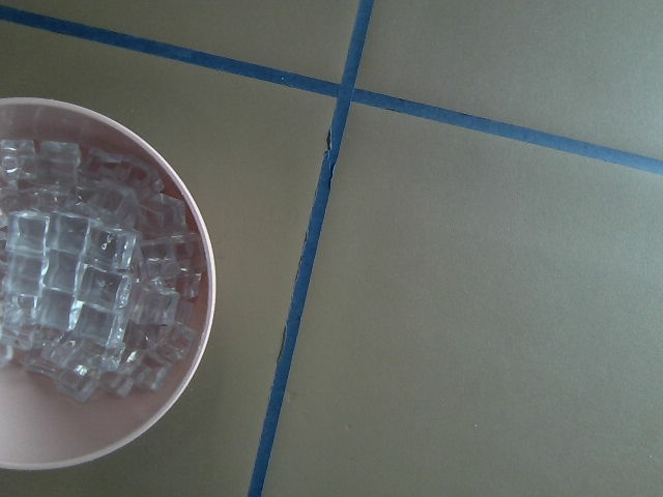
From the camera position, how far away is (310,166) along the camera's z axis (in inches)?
13.98

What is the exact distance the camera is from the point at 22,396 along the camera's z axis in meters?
0.312

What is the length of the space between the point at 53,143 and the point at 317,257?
0.618 feet

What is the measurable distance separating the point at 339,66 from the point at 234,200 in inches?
4.93

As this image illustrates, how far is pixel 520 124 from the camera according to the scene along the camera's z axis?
358 millimetres

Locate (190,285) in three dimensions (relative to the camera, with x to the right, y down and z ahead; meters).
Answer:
(-0.091, 0.025, 0.307)

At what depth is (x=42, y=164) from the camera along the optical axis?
29.9 cm

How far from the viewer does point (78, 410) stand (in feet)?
1.014

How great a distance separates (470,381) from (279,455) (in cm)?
15.6

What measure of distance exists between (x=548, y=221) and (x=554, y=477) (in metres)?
0.199

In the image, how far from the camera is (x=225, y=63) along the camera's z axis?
1.149ft

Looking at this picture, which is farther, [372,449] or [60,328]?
[372,449]

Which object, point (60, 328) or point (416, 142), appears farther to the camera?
point (416, 142)

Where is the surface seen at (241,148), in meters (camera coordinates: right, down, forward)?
(-0.067, -0.073, 0.353)

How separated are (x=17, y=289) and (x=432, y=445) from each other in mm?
308

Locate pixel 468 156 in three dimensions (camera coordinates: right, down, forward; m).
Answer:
(0.102, -0.067, 0.358)

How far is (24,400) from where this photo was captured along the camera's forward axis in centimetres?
30.9

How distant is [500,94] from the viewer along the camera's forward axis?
35.7 centimetres

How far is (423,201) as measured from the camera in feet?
1.177

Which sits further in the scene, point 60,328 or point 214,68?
point 214,68

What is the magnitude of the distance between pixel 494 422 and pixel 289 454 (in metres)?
0.159
